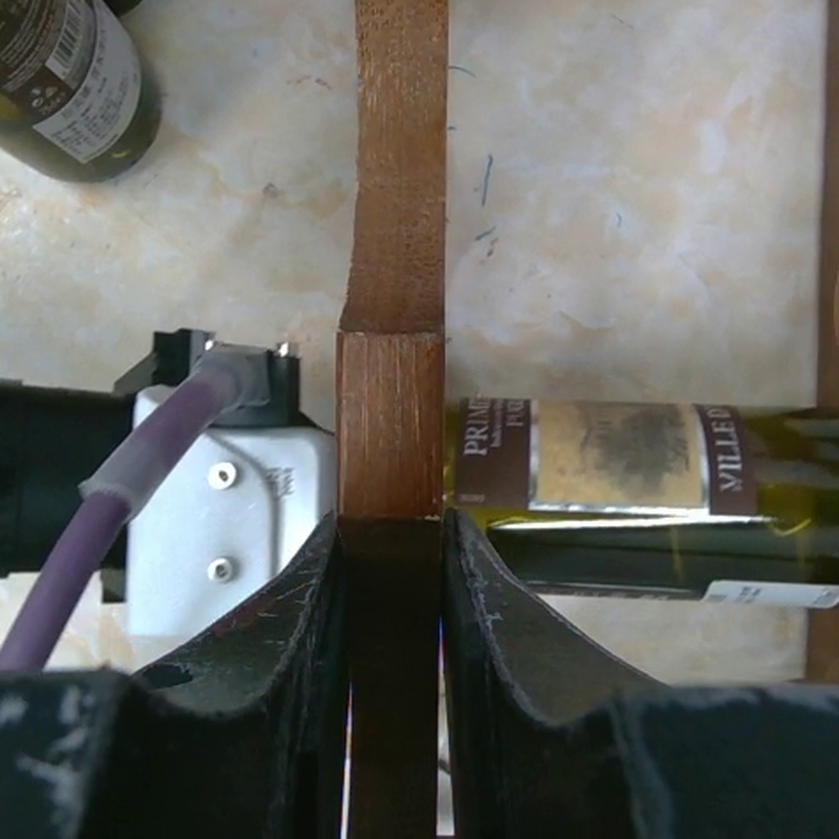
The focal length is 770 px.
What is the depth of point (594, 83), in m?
0.367
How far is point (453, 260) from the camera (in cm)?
36.9
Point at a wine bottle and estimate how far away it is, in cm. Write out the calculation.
Position in the image: (788, 507)
Edges: (704, 598), (710, 406)
Apparent size = sqrt((710 - 704)^2 + (598 - 406)^2) = 192 px
Physical size: about 6.8 cm
Depth = focal length * physical size / apparent size = 770 * 6.8 / 192 = 27.3 cm
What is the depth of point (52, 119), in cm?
28.2
